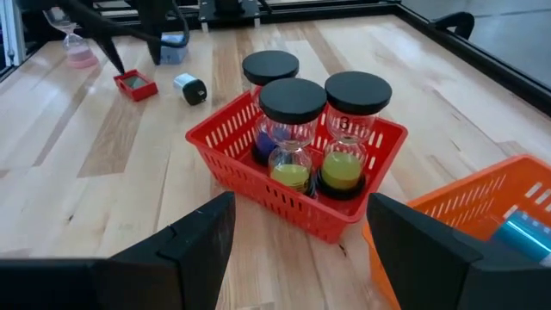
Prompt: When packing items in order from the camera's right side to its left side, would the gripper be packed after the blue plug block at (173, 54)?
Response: no

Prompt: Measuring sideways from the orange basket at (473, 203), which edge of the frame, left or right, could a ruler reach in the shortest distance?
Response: right

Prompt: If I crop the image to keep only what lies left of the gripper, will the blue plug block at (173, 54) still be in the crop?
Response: yes

